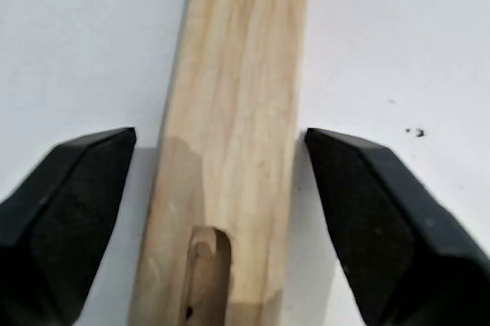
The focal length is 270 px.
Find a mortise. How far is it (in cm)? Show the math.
Location: (208, 264)
Edges: (185, 275), (229, 281)
Apparent size = sqrt((229 - 185)^2 + (281 - 275)^2) = 44 px
Real size ≈ 1.1 cm
Distance from the camera = focal length * real size / apparent size = 270 * 1.1 / 44 = 6.8 cm
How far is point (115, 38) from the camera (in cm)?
10.5
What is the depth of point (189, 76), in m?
0.082
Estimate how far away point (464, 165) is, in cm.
9.1
